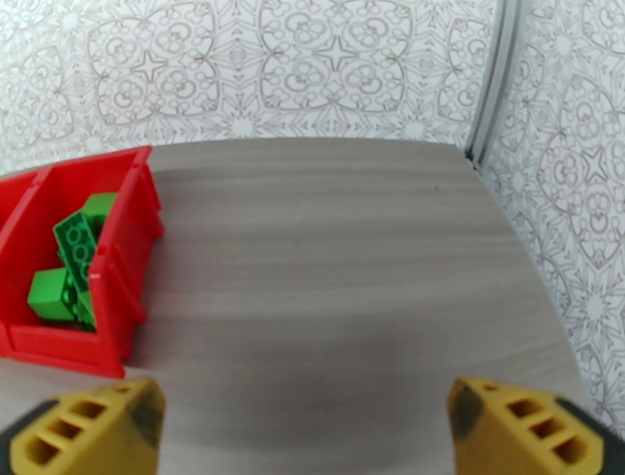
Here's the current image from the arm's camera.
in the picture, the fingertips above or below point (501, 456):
above
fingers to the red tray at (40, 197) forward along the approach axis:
5.4in
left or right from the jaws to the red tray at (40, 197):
left
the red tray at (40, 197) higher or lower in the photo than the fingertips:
higher
